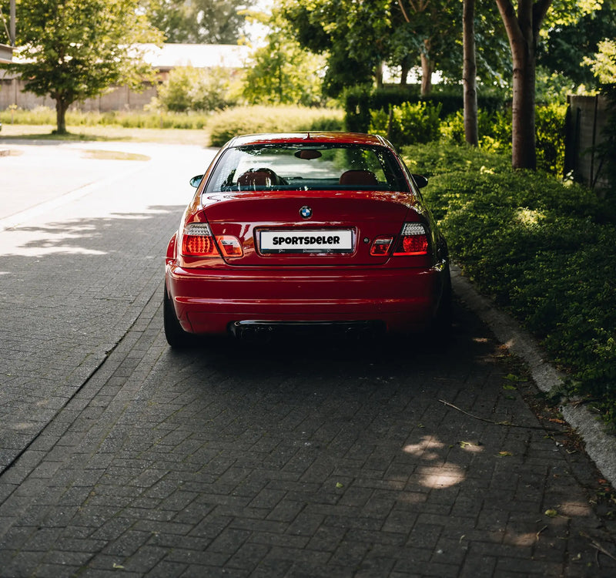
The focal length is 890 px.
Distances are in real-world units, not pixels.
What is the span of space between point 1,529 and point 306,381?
2.49 m

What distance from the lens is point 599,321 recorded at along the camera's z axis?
5.34 meters

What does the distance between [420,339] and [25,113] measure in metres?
51.2

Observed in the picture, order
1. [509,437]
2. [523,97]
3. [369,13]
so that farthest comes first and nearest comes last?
[369,13], [523,97], [509,437]

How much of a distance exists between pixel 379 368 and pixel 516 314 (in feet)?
4.52

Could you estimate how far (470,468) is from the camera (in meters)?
4.28

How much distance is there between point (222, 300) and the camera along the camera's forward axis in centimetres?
557

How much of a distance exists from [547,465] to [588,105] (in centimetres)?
1305

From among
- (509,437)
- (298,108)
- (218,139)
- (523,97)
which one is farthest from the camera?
(298,108)

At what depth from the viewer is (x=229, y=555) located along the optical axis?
340 cm

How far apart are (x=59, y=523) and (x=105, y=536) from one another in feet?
0.80

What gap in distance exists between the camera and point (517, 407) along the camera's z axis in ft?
17.2

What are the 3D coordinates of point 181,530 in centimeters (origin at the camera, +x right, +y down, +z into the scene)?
(-51, 98, 360)

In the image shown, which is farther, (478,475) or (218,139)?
(218,139)

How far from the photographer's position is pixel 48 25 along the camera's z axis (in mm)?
41094

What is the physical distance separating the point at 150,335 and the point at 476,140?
13475mm

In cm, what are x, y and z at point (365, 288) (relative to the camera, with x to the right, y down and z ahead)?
(36, 0, 553)

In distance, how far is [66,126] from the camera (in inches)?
1981

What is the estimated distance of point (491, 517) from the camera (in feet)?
12.3

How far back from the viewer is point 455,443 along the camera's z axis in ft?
15.2

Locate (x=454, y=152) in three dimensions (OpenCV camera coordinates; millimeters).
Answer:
(2604, -2426, 15711)

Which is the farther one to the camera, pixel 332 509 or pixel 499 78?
pixel 499 78

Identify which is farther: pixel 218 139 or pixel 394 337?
pixel 218 139
